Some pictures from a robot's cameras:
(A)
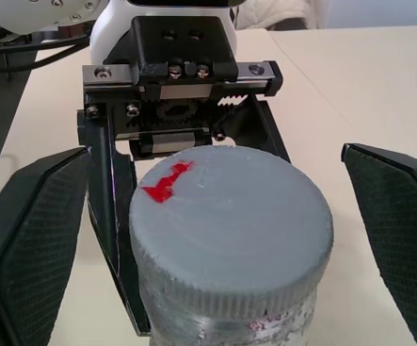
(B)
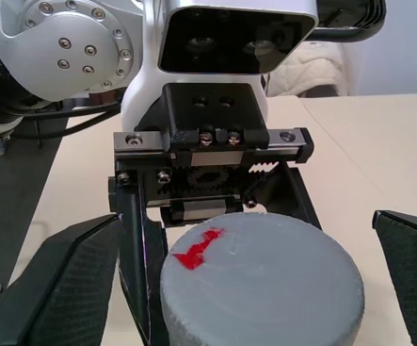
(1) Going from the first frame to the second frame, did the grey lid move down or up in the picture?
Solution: down
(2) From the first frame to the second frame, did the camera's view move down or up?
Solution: up
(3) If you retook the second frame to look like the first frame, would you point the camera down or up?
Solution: down
